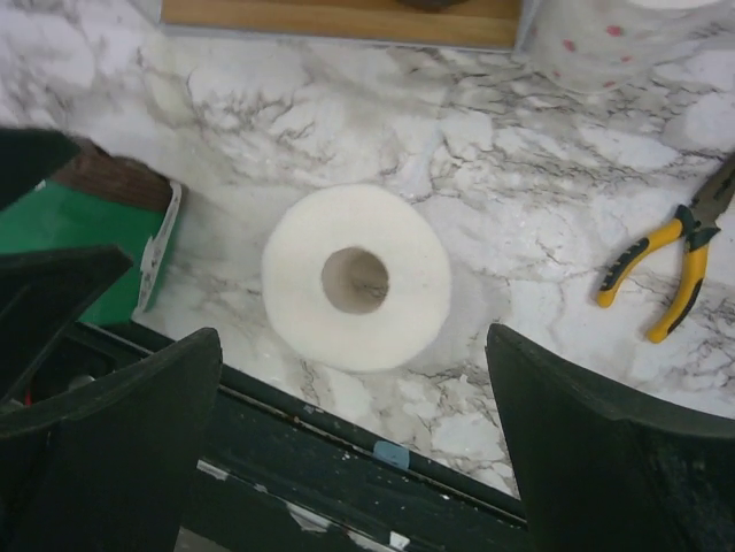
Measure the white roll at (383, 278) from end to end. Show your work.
Real size ~ 10.8 cm
Endpoints: (262, 278), (450, 278)
Apparent size = 450 - 262 = 188 px
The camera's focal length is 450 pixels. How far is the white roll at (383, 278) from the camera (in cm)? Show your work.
Distance from the camera = focal length * real size / apparent size = 450 * 10.8 / 188 = 25.9 cm
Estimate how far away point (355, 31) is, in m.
0.358
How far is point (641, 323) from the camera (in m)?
0.350
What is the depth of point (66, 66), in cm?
39.7
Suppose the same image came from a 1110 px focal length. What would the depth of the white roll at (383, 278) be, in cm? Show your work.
Distance from the camera = focal length * real size / apparent size = 1110 * 10.8 / 188 = 63.8 cm
